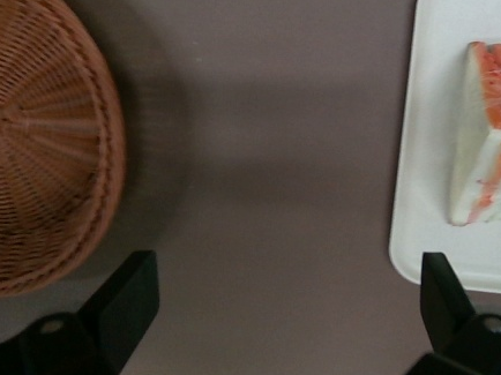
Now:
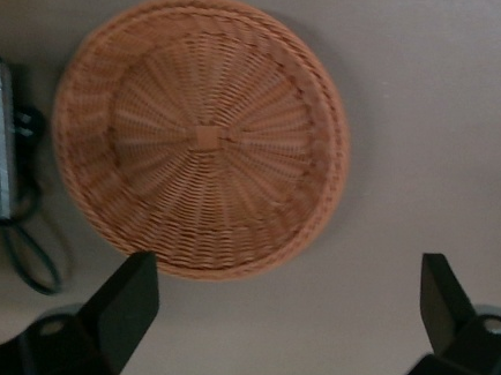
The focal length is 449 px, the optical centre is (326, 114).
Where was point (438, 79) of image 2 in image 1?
[260, 34]
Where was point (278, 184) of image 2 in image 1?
[75, 174]
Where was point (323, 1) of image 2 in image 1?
out of view
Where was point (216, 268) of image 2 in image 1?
out of view
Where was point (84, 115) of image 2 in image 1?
out of view
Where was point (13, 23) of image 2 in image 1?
out of view
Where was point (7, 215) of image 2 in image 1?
out of view
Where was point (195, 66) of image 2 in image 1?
out of view
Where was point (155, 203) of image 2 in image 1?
out of view
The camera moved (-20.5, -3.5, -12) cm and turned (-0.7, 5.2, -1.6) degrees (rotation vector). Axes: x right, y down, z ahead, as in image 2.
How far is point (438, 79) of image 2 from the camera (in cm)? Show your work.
Same point in image 1: (260, 34)
Lens distortion: small
Corrected for the turn = (260, 34) rotated by (0.7, -5.2, 1.6) degrees = (220, 24)
Disparity in x = 220 - 438 = -218 px
Pixels from centre = 220 - 326 = -106 px
Depth = (focal length · move right - pixels from centre · move ahead) / disparity = (449 · (-20.5) - (-106) · (-12)) / (-218) = (-9204.5 - 1272) / (-218) = -10476.5 / (-218) = 48.1 cm
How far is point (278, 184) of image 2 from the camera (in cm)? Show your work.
Same point in image 1: (75, 174)
Lens distortion: small
Corrected for the turn = (75, 174) rotated by (0.7, -5.2, 1.6) degrees = (17, 164)
Disparity in x = 17 - 278 = -261 px
Pixels from centre = 17 - 326 = -309 px
Depth = (focal length · move right - pixels from centre · move ahead) / disparity = (449 · (-20.5) - (-309) · (-12)) / (-261) = (-9204.5 - 3708) / (-261) = -12912.5 / (-261) = 49.5 cm
